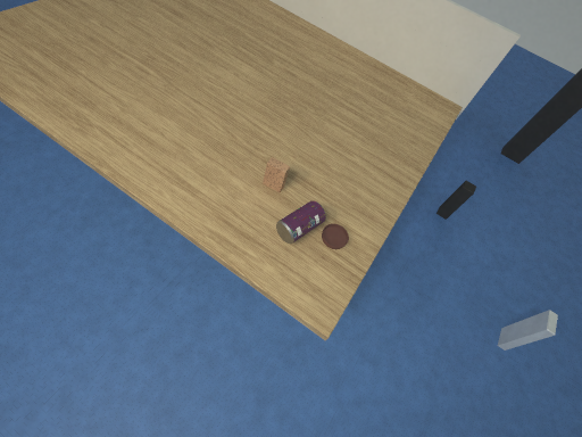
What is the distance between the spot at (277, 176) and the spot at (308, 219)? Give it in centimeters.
around 15.0 cm

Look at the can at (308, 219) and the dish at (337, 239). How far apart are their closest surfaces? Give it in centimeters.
around 1.3 cm

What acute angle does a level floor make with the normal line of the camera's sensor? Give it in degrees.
around 55 deg

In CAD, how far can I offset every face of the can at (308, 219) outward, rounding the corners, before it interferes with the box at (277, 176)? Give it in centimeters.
around 8.5 cm

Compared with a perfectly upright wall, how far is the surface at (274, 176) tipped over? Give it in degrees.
around 0 deg

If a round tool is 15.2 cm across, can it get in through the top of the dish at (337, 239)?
no

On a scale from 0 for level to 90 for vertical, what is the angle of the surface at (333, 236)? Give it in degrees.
around 1 deg

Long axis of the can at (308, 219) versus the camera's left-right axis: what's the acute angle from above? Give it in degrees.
around 41 deg

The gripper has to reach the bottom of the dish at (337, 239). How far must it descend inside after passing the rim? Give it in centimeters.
around 1.1 cm

